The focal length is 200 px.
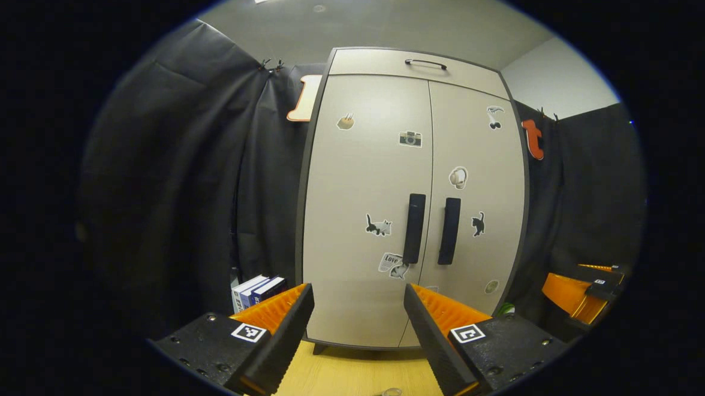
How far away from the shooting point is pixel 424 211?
13.63 inches

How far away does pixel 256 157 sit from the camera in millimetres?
732

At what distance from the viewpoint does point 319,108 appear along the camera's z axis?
0.382 meters

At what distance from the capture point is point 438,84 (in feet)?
1.169

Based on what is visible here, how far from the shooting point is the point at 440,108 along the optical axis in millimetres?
354

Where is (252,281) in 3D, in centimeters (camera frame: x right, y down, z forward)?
(-32.9, 30.6, 50.8)

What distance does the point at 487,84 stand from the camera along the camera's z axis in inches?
13.28

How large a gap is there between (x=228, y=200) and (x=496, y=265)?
0.915m

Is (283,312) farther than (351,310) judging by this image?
No

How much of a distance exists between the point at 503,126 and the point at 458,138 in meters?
0.157

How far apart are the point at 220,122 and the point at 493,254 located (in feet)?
3.245

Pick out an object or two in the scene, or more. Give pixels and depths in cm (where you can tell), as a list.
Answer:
- pale wooden worktop (349,377)
- upright dark handle (414,227): 33.5 cm
- cabinet (415,199): 34.0 cm

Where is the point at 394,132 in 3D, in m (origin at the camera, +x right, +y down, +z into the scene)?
(0.084, -0.151, 0.361)

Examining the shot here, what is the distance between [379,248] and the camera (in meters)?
0.354

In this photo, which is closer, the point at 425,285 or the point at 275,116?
the point at 425,285

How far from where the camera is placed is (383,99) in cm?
36.6

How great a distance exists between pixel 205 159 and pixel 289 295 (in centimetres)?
69.5

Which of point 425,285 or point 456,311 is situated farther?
point 425,285
